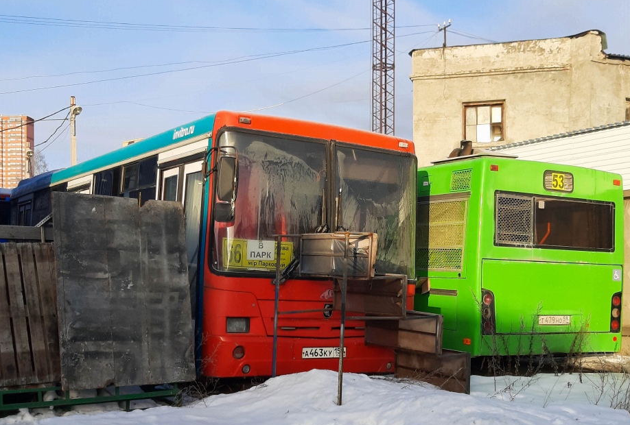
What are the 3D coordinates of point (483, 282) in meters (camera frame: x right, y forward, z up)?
(2.20, 10.20, -0.91)

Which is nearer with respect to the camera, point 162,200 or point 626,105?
point 162,200

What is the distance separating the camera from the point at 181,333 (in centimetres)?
775

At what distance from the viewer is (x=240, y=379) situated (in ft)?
31.0

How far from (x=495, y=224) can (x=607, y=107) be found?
1842 centimetres

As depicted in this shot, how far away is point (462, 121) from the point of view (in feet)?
92.8

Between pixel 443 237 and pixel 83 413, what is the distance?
5.51m

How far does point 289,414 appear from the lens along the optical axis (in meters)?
7.23

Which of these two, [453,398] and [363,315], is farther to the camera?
[363,315]

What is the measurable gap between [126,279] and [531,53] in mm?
22616

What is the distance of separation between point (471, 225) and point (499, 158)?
103 cm

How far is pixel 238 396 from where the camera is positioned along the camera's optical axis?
8.18 meters

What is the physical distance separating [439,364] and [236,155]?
10.5ft

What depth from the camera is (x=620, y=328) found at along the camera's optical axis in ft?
37.3

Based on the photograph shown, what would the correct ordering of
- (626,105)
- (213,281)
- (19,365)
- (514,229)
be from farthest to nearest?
(626,105)
(514,229)
(213,281)
(19,365)

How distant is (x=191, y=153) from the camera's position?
9098 mm

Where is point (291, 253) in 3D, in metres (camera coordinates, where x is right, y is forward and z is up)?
(-0.27, 8.79, -0.46)

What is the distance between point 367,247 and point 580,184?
4605 millimetres

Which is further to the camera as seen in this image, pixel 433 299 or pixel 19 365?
pixel 433 299

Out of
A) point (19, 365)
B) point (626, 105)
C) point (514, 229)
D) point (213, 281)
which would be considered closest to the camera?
point (19, 365)

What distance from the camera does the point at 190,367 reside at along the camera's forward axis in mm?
7696

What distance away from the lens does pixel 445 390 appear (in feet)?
27.0

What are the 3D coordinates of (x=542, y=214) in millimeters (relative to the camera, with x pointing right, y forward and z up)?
(3151, 10788, -32)
